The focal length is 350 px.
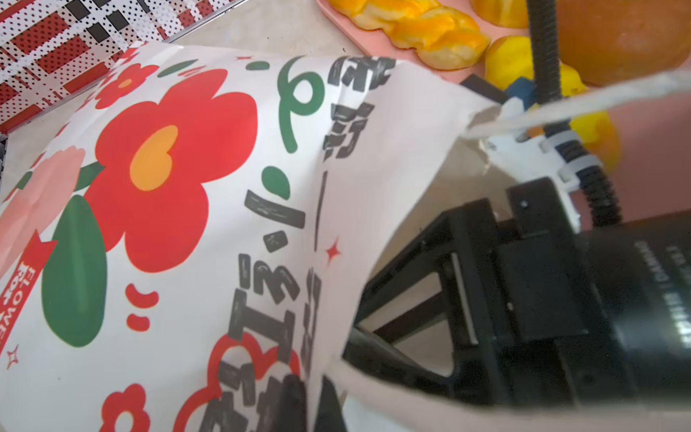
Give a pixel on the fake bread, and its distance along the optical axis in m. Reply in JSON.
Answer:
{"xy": [633, 12], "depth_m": 0.248}

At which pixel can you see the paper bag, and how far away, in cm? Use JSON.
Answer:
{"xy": [178, 210], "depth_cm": 14.6}

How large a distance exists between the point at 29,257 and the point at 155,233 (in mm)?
75

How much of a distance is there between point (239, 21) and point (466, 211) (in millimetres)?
410

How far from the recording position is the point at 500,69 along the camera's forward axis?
270mm

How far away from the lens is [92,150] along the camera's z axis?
17.3 centimetres

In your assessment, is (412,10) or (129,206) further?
(412,10)

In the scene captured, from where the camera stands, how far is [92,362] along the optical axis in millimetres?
133

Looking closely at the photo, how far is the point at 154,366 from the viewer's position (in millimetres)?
127

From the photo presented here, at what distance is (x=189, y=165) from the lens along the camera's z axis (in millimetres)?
152

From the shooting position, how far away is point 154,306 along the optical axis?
0.134m

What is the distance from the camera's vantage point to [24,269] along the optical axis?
0.155 meters

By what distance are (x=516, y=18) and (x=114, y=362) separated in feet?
1.209

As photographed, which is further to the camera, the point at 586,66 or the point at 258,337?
the point at 586,66

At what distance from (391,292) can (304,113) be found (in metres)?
0.078

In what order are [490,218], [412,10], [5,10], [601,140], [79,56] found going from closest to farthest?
[490,218] < [601,140] < [412,10] < [5,10] < [79,56]

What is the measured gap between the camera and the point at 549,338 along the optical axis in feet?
0.317

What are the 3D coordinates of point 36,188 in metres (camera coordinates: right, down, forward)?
(-0.169, -0.014, 0.172)

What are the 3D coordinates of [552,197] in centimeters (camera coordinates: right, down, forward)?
(5.9, -0.5, 10.9)
